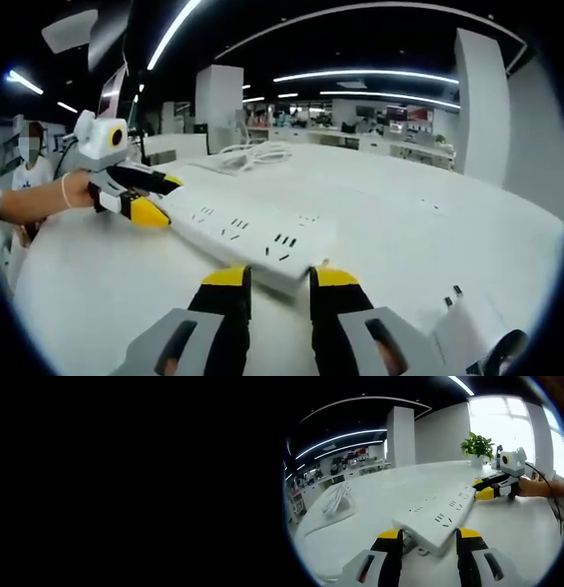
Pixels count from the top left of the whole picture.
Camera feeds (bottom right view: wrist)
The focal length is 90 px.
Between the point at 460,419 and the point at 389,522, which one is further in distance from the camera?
the point at 460,419

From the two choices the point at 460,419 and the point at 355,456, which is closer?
the point at 460,419

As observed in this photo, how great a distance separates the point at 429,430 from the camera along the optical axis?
9.444 feet

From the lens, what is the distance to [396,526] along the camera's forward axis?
0.114 meters

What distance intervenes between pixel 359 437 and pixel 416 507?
549.6 cm

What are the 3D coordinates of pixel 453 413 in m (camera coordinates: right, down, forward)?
(0.765, -2.169, 2.065)

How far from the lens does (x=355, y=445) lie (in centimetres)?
340.5

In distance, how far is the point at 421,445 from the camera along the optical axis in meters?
3.380

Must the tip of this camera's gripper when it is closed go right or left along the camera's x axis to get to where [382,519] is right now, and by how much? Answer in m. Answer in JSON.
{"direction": "left", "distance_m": 0.091}

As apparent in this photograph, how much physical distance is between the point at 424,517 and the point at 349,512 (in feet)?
0.708

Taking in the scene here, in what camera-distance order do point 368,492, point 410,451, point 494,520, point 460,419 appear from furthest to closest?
point 410,451, point 460,419, point 368,492, point 494,520

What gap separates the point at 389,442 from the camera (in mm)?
2456

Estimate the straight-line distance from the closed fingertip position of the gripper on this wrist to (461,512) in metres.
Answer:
0.054

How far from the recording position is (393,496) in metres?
0.276

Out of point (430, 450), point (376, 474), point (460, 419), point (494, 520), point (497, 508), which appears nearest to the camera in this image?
point (494, 520)

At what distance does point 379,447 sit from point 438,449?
10.701 feet

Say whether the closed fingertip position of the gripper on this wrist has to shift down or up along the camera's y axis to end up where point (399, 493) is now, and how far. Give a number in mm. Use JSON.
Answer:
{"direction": "up", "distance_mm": 29}

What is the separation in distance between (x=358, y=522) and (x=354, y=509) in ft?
0.228

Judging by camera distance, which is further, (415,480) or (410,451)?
(410,451)

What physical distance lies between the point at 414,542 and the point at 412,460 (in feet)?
9.586

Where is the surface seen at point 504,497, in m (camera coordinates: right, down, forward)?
(0.241, 0.034, 0.218)

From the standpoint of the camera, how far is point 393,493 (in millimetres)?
298

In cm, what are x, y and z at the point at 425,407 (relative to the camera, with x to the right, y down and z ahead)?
(-6.6, -270.1, 228.4)

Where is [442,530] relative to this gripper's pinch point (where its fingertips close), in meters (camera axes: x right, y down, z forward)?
(0.020, -0.001, -0.027)

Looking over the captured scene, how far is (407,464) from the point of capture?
9.042ft

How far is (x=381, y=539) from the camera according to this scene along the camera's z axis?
3.01 inches
